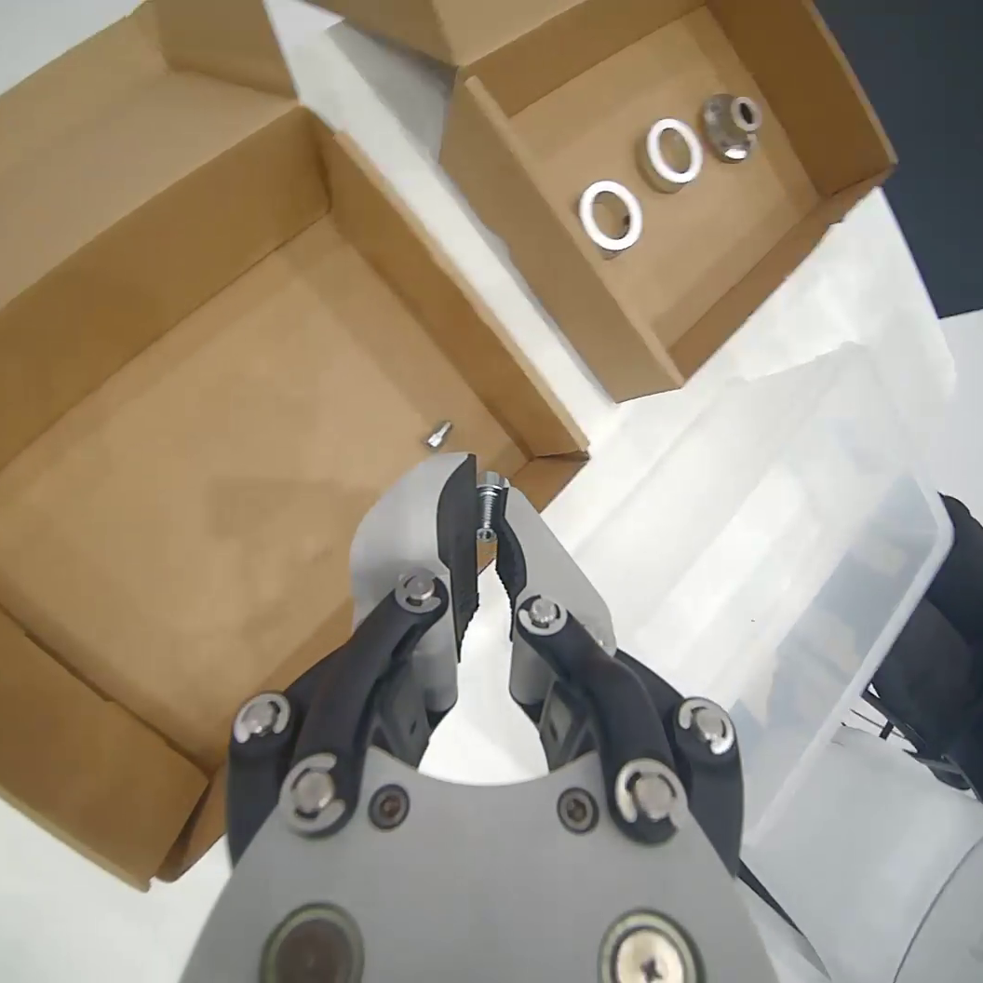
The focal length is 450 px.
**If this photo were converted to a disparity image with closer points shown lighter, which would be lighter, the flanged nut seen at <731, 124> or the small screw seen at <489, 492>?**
The small screw

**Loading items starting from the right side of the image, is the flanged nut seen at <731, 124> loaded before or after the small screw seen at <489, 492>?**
Before

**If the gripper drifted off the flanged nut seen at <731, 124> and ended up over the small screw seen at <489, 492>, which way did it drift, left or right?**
Left

